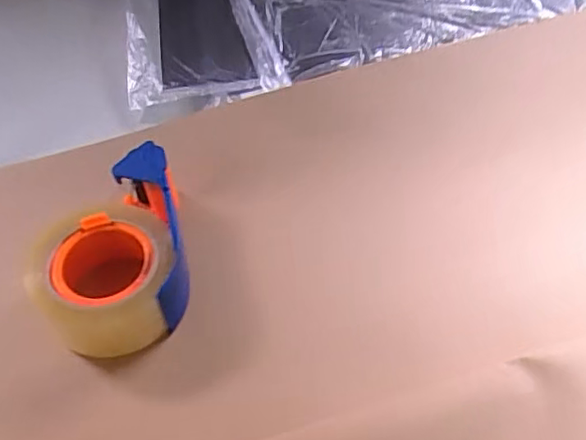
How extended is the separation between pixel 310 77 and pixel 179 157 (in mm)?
151

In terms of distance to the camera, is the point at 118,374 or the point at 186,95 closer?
the point at 118,374

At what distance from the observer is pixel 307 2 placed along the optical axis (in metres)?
0.632

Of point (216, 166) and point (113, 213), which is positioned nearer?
point (113, 213)

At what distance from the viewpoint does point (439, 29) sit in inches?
23.68

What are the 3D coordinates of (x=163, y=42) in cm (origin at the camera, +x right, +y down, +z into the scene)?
(-14.3, -19.7, 65.0)

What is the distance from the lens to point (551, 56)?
58.9cm

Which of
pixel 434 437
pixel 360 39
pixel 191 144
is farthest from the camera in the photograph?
pixel 360 39

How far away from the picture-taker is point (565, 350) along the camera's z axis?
0.401 meters

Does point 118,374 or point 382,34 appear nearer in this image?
point 118,374

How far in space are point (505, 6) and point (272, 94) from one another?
10.84 inches

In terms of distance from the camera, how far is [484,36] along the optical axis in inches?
23.67

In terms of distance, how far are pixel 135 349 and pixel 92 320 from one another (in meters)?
0.041

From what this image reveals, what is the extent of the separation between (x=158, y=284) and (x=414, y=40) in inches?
14.38

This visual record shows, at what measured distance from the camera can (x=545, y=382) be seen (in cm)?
38.9

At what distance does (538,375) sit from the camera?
1.283ft

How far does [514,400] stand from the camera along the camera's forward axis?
15.02 inches

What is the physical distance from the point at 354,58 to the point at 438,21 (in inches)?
4.17

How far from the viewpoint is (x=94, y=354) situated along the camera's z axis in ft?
1.403

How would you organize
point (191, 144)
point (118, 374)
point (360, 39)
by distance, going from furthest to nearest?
point (360, 39), point (191, 144), point (118, 374)

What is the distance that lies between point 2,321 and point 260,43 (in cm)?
34.4

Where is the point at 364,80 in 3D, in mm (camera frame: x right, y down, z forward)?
(71, -138, 578)

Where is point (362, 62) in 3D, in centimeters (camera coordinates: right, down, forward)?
(6.9, -15.6, 58.3)
